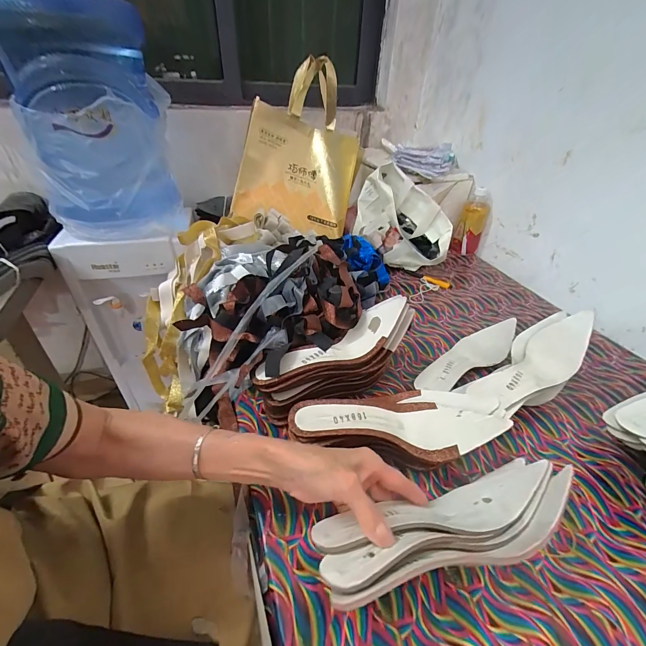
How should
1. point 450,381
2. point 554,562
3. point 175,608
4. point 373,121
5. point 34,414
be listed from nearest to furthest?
point 34,414 → point 554,562 → point 175,608 → point 450,381 → point 373,121

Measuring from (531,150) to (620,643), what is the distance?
919 mm

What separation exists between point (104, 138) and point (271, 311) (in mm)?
504

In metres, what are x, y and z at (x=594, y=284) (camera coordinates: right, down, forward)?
(0.606, -0.085, 0.720)

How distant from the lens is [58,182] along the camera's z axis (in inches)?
25.73

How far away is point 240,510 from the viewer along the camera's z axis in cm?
43.9

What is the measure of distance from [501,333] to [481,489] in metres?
0.338

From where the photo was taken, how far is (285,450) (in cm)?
31.8

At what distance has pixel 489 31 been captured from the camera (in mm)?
933

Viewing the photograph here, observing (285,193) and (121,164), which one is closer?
(121,164)

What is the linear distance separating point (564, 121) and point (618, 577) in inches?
34.31

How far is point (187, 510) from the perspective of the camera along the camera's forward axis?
455mm

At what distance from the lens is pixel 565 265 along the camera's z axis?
0.767 metres

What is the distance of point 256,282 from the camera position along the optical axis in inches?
21.34

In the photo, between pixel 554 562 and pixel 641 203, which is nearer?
pixel 554 562

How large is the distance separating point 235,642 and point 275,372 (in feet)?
1.048

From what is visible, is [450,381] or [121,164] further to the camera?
[121,164]

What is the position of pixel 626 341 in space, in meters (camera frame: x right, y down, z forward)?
(0.629, 0.038, 0.668)

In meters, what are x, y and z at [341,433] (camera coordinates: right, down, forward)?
(0.023, 0.136, 0.395)

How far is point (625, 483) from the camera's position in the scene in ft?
1.408

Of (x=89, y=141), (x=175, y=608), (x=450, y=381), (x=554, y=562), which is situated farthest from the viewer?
(x=89, y=141)

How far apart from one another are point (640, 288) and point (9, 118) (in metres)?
1.507

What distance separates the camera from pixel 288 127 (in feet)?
3.029
